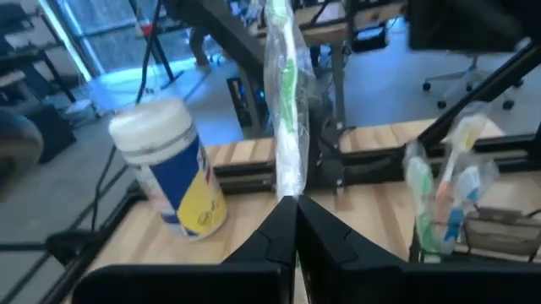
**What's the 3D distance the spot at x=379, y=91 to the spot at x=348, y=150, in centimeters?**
237.0 cm.

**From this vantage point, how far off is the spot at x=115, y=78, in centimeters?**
498.1 cm.

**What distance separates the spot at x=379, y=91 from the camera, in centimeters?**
266.0 cm.

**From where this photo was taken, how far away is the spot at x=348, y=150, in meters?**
0.548 m.

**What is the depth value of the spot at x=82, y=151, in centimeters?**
297.5 cm.

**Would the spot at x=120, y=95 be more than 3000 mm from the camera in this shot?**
Yes.

